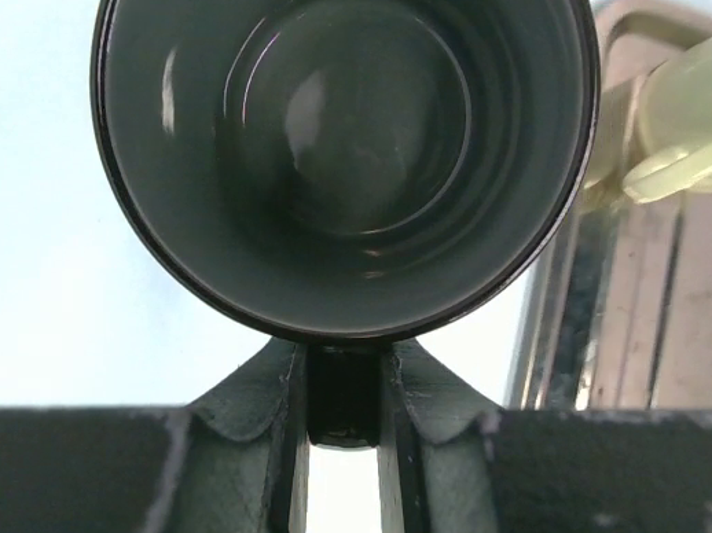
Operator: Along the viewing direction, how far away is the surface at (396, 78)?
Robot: 12.5 cm
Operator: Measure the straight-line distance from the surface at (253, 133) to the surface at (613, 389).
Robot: 27.7 cm
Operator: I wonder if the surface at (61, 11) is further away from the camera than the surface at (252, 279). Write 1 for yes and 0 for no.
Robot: 1
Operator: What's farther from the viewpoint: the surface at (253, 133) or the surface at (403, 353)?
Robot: the surface at (253, 133)
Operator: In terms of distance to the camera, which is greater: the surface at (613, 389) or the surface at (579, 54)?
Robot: the surface at (613, 389)
